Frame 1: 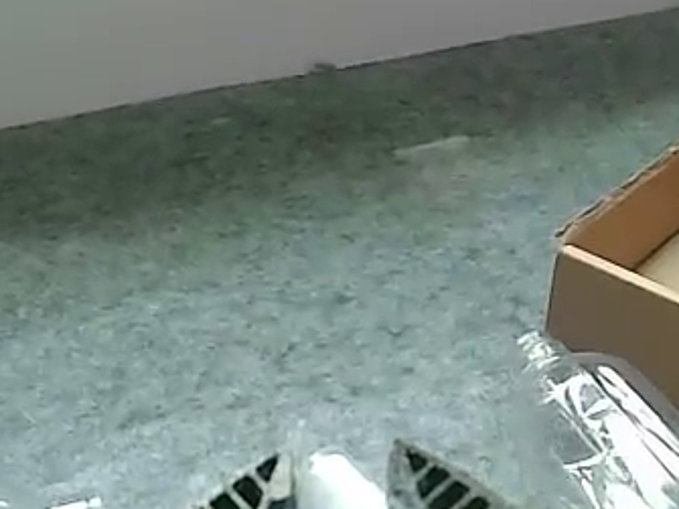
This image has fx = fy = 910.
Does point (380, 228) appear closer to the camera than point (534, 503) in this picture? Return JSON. {"answer": false}
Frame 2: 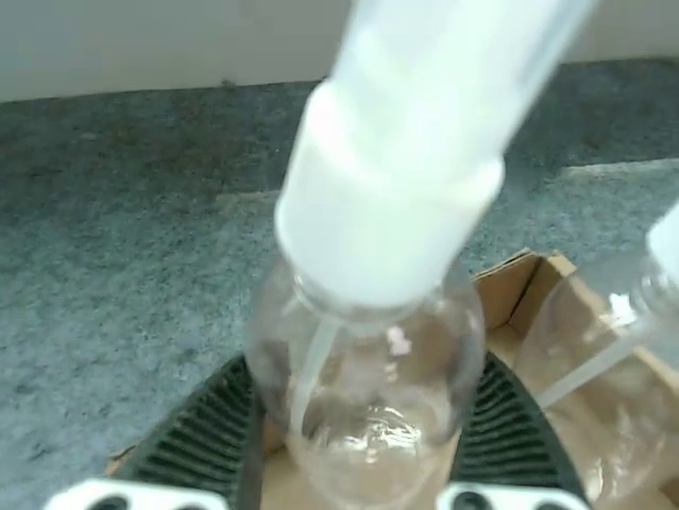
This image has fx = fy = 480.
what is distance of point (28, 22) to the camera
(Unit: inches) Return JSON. {"answer_in": 10.0}
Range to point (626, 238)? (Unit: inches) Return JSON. {"answer_in": 8.4}
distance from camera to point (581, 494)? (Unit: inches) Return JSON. {"answer_in": 3.0}
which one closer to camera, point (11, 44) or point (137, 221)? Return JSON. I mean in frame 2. {"answer": "point (137, 221)"}
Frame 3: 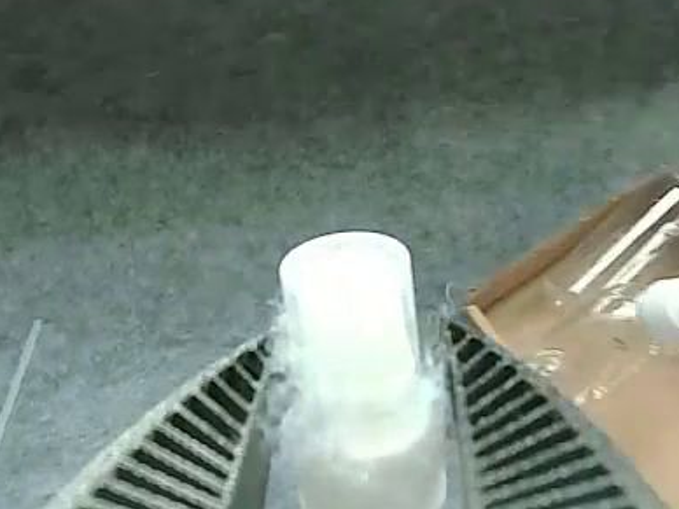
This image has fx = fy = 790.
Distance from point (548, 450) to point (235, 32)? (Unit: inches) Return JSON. {"answer_in": 15.6}
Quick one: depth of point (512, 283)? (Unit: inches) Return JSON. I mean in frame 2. {"answer_in": 6.4}
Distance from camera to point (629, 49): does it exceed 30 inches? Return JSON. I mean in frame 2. {"answer": false}
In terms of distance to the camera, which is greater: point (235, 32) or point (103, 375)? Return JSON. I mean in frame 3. {"answer": "point (235, 32)"}
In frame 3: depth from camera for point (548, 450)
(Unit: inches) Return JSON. {"answer_in": 4.0}
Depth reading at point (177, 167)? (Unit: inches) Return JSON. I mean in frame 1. {"answer_in": 16.2}
